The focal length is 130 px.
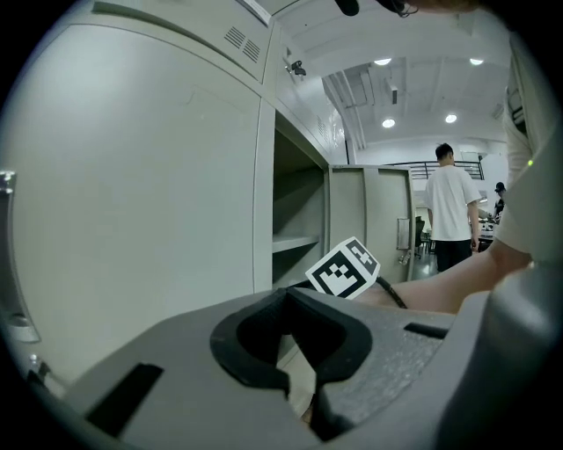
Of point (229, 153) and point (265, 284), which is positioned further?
point (265, 284)

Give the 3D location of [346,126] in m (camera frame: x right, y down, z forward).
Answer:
(2.259, -3.475, 3.804)

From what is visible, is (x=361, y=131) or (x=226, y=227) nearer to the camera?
(x=226, y=227)

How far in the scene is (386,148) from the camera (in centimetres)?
446.0

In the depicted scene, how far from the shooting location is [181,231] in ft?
0.28

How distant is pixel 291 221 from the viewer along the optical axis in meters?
0.49

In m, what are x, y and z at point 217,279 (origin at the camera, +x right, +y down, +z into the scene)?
(-0.057, 0.050, 0.107)

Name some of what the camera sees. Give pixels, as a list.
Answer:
- closed locker door [132, 193]

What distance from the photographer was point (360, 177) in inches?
13.48

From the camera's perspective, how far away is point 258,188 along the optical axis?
144mm

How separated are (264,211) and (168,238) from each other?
0.328 feet

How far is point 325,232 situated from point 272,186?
0.904 feet

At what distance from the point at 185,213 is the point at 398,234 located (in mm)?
473

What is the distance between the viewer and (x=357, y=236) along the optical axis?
35.4 cm

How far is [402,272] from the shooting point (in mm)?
311

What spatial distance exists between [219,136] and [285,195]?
0.41 metres

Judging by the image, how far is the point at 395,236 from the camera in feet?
1.05

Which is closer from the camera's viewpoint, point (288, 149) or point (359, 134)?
point (288, 149)
